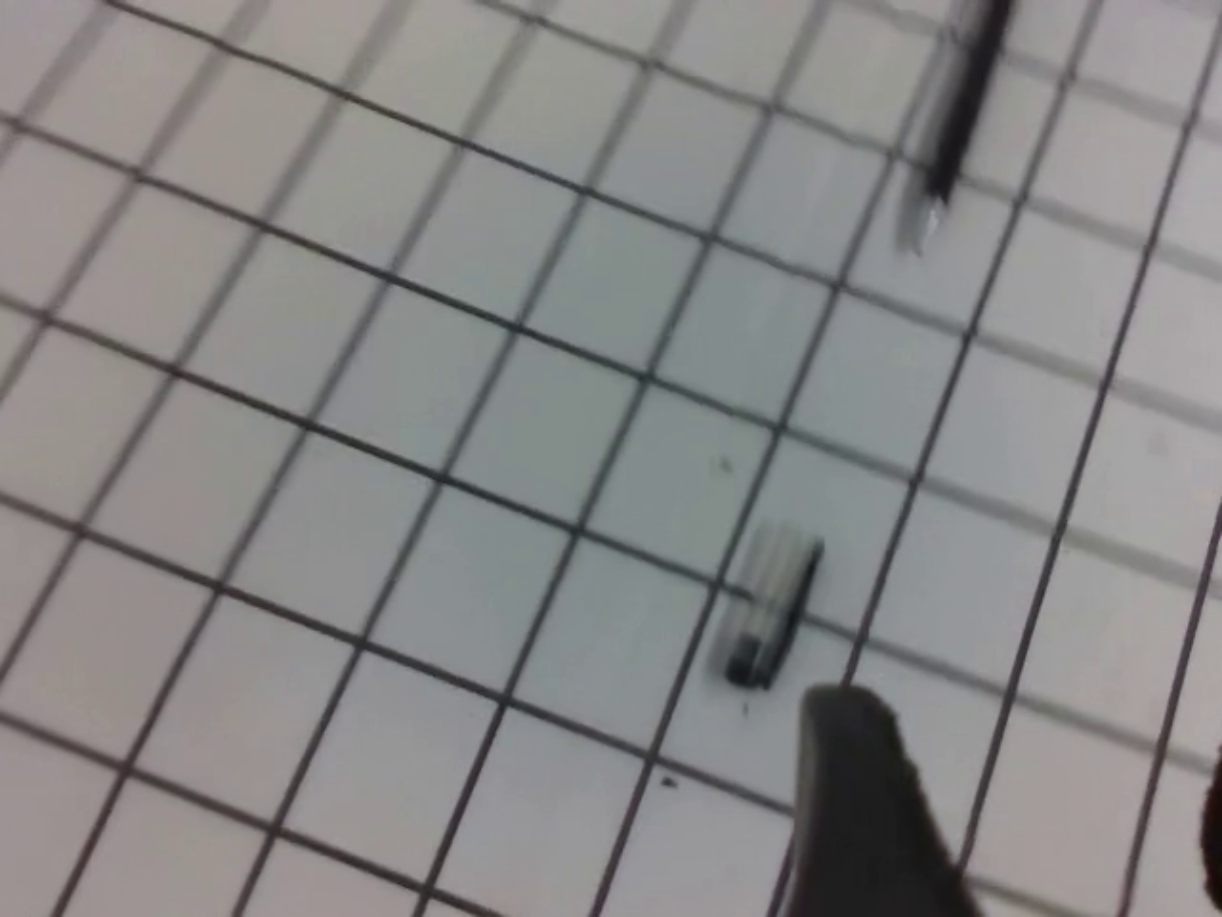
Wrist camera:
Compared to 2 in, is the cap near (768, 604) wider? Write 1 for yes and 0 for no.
0

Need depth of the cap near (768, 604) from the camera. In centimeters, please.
32.5 cm.

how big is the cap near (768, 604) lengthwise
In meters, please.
0.048 m.

